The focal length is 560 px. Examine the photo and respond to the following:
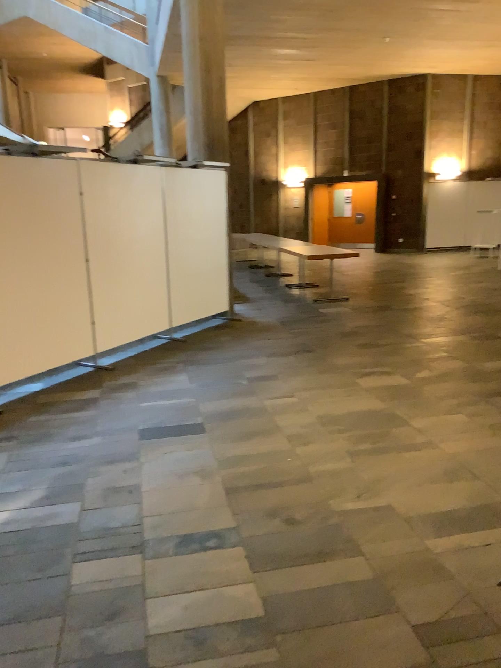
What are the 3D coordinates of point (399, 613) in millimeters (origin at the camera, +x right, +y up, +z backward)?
(570, -1090, -2121)

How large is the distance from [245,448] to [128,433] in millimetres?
850

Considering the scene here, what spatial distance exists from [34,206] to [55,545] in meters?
2.91

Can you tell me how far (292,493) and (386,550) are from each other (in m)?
0.66

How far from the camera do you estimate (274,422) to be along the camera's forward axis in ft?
13.0

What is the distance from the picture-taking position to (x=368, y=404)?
4.23 meters

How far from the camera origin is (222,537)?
2.64 metres

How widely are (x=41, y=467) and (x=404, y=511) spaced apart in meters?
2.12

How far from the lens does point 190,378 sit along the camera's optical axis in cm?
487

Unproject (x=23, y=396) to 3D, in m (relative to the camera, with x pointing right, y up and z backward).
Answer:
(-1.87, -0.58, -4.61)

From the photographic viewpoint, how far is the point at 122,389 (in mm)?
4699

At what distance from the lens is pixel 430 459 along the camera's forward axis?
3.38 metres

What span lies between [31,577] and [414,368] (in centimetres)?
350

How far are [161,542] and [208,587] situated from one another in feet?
1.29

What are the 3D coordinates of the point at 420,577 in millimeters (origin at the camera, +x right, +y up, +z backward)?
(713, -1045, -2330)

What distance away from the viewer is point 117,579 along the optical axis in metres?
2.35

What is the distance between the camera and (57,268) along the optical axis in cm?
479

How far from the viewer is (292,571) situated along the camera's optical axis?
2377 millimetres

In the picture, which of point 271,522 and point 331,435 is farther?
point 331,435
